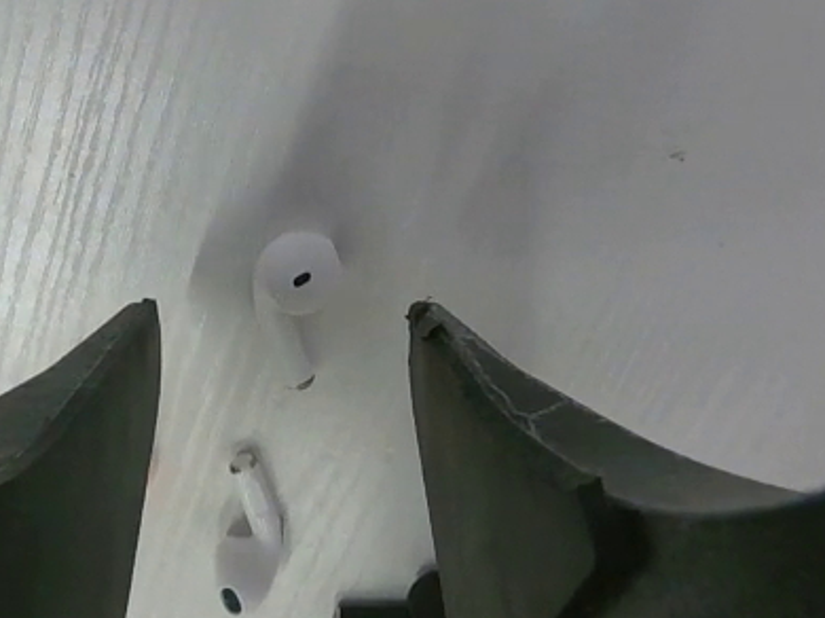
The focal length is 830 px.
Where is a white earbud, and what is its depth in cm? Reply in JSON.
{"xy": [297, 276], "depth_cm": 16.5}
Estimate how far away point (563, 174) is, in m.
0.155
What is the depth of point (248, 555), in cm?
18.0
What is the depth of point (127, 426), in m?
0.116
